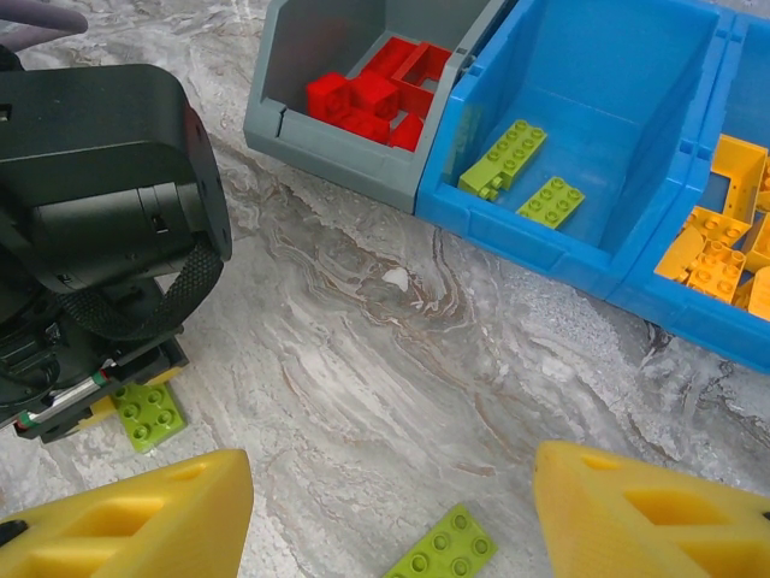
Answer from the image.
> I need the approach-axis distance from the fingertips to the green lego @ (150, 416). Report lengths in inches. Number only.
6.5
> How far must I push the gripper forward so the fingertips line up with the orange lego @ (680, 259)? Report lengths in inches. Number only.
9.6
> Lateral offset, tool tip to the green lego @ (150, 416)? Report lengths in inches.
5.9 left
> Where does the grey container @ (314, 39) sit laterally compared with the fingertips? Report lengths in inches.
2.4 left
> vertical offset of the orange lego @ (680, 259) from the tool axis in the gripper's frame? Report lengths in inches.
2.1 down
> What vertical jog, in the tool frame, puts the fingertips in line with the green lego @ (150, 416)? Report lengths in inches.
5.0 down
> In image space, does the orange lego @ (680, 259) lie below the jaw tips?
no
